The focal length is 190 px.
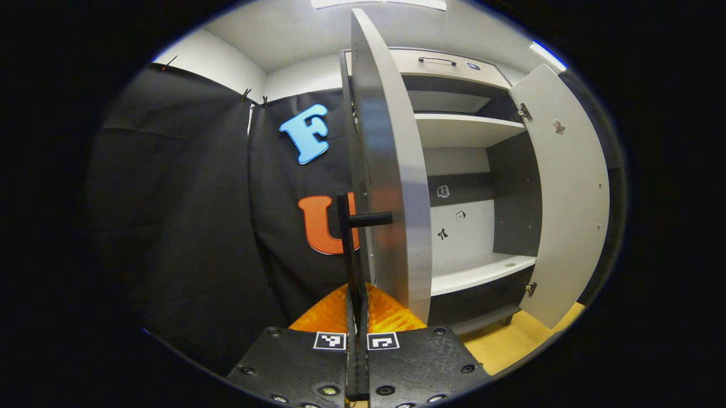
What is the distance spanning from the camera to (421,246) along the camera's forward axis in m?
0.107

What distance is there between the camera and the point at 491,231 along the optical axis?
500mm

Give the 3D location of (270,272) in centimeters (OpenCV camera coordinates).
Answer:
(-43.8, 36.5, 75.0)

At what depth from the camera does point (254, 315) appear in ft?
2.003

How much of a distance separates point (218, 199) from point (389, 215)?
0.753 metres

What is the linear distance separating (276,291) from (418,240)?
3.024ft

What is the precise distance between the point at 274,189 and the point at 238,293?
566 mm

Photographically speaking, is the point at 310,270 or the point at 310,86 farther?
the point at 310,86

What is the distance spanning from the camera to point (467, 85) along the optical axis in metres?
0.300

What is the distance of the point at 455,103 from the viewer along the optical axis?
417 millimetres

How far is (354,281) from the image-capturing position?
11.9 cm

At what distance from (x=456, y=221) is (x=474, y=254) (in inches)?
6.21

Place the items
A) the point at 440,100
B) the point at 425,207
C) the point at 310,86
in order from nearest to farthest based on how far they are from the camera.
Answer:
the point at 425,207 < the point at 440,100 < the point at 310,86

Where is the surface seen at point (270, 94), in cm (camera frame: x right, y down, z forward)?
(-73.0, -102.7, 106.7)

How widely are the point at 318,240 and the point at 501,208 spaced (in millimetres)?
708

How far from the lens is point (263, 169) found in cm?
74.1

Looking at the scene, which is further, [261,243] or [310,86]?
[310,86]

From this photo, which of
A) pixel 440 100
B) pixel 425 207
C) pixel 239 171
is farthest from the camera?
pixel 239 171

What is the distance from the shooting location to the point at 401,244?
4.62 inches

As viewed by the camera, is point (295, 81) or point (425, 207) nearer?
point (425, 207)

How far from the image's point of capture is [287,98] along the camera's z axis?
73.9 cm

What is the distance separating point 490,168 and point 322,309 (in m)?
0.643

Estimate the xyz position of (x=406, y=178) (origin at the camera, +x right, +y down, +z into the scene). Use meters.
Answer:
(0.028, -0.019, 0.107)
